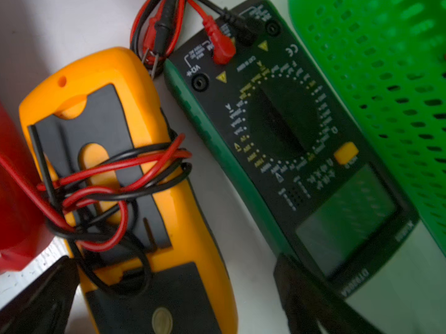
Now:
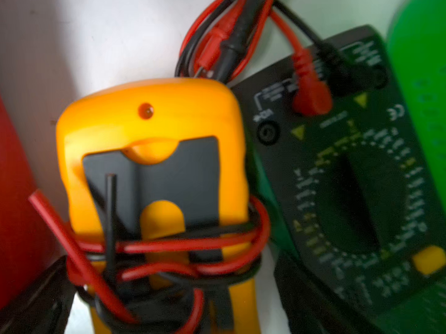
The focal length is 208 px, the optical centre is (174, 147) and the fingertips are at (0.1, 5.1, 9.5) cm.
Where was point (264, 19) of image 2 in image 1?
[183, 4]
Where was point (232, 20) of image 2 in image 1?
[161, 8]
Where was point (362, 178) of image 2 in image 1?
[278, 102]
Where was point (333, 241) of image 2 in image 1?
[268, 154]
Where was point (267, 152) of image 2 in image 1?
[202, 97]
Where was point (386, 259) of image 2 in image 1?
[313, 160]
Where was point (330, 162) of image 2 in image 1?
[251, 94]
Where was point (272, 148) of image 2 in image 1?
[205, 93]
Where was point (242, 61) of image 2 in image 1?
[174, 35]
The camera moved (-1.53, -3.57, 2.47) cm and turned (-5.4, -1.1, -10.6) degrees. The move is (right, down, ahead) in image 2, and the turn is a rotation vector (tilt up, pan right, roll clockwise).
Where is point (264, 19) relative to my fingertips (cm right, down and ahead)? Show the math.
Match in image 1: (183, 4)
Lens distortion: small
Without the rotation = (183, 4) rotated by (5.4, 1.1, 10.6) degrees = (218, -22)
Shift in x = 218 - 264 = -46 px
Pixels from centre = 218 - 174 = 44 px
Depth = (focal length · move right - pixels from centre · move ahead) / shift = (208 · (-1.53) - 44 · 2.47) / (-46) = (-318.24 - 108.68) / (-46) = -426.92 / (-46) = 9.3 cm
Right of the camera ≈ 4.0 cm
Down from the camera ≈ -5.3 cm
From the fingertips = (right, down, depth) - fingertips = (4.0, -5.3, 9.3) - (0.1, 5.1, 9.5) = (3.9, -10.4, -0.2) cm
Between the fingers? no
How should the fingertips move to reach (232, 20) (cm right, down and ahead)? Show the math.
Match in image 1: (161, 8)
Lens distortion: small, but non-square pixels can throw off triangulation
Depth by eye ≈ 9.3 cm
Right of the camera ≈ 2.6 cm
Down from the camera ≈ -5.3 cm
From the fingertips = (right, down, depth) - fingertips = (2.6, -5.3, 9.3) - (0.1, 5.1, 9.5) = (2.5, -10.4, -0.2) cm
Between the fingers? no
